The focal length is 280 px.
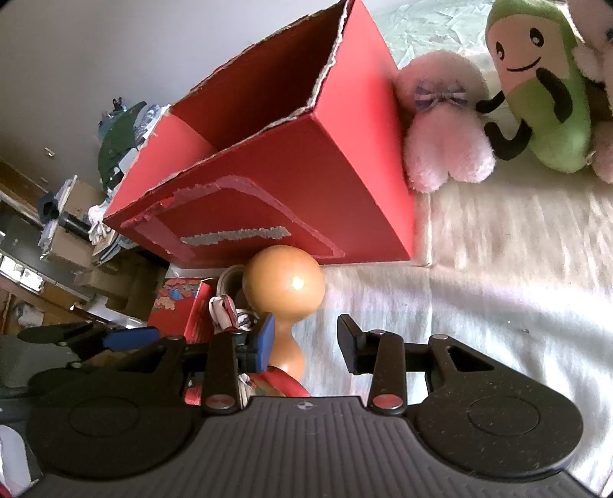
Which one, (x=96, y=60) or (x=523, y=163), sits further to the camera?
(x=96, y=60)

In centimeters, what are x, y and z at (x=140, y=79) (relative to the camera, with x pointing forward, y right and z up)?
(70.7, -55.2, 56.0)

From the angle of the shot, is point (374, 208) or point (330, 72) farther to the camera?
point (374, 208)

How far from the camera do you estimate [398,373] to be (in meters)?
0.066

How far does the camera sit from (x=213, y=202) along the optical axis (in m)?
0.174

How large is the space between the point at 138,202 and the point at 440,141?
22.8 cm

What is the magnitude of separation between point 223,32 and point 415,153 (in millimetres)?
683

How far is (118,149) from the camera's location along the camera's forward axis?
63.8cm

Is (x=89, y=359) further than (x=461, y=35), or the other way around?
(x=461, y=35)

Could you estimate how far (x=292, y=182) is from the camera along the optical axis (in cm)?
14.1

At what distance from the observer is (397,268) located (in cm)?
19.1

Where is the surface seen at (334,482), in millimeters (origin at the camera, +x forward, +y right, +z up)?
(34, 4, -38)

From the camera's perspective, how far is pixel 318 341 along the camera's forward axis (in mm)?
203

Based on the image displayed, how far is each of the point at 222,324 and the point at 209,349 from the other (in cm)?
12.5

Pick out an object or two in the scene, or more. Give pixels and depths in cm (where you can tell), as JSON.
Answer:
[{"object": "white bedsheet", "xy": [517, 260], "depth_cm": 14.6}, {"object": "green smiling plush", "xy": [536, 88]}]

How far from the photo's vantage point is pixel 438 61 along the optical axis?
0.169 m

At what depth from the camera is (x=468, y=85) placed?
0.161m

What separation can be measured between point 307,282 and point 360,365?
0.318 feet
